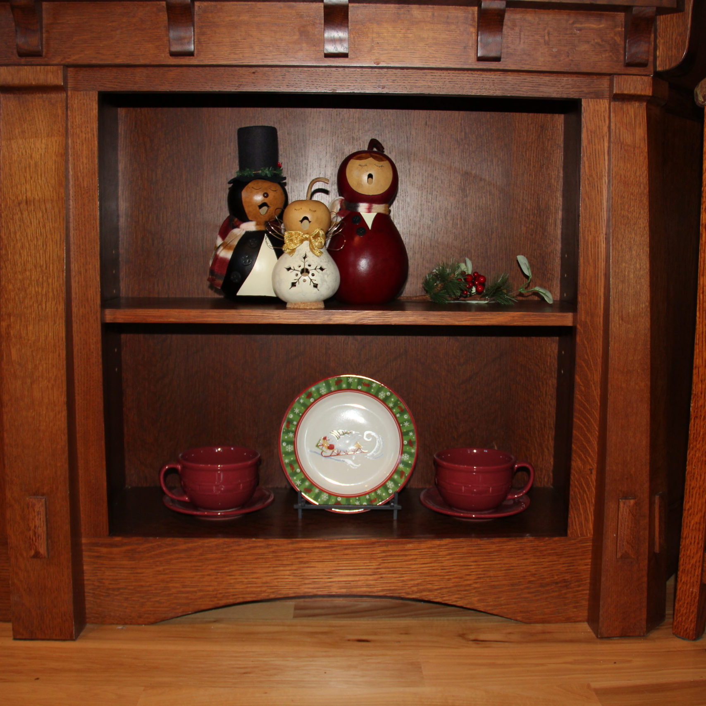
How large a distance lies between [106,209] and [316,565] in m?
0.66

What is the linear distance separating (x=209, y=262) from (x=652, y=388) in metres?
0.80

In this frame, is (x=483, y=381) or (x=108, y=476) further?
(x=483, y=381)

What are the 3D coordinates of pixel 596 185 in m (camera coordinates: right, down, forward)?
(0.37, -0.25, 1.06)

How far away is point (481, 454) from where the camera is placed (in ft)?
4.23

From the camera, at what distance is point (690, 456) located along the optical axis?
3.33 feet

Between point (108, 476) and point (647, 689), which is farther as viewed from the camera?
point (108, 476)

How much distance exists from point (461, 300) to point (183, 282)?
534 millimetres

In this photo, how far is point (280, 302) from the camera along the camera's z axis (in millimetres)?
1245

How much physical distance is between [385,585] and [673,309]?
2.24ft

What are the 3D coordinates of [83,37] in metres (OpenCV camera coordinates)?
(-0.39, -0.46, 1.02)

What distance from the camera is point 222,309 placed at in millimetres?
1102

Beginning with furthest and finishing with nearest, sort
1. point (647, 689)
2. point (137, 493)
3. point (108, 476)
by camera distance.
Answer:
point (137, 493)
point (108, 476)
point (647, 689)

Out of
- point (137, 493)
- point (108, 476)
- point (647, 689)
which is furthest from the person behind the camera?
point (137, 493)

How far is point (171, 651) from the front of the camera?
3.40 ft

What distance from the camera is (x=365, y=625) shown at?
112 centimetres

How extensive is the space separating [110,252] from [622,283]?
818 millimetres

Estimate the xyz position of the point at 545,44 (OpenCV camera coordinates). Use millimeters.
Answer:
(282, -451, 1032)

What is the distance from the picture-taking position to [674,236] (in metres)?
1.21

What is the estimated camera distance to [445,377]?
140cm

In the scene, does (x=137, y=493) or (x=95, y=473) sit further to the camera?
(x=137, y=493)

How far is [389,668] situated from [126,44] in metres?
0.97

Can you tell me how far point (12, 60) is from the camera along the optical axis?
1.01 meters
